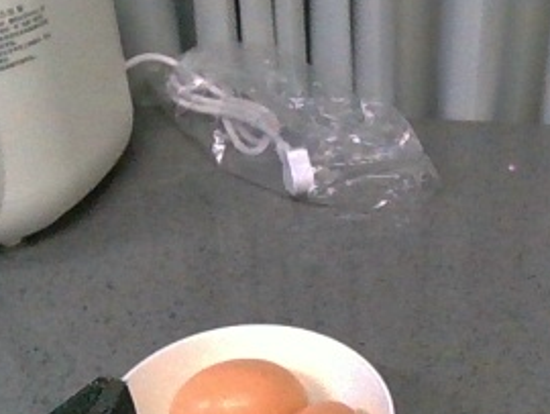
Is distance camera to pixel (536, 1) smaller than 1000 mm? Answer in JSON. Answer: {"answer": true}
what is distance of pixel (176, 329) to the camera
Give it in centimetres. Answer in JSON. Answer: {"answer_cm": 46.0}
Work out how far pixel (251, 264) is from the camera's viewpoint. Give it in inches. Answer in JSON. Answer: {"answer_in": 20.3}
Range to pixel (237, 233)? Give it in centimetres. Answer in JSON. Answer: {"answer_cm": 55.1}
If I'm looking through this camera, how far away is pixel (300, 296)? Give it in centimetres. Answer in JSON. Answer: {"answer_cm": 48.1}
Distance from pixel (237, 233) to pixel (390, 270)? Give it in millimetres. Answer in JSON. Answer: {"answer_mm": 111}
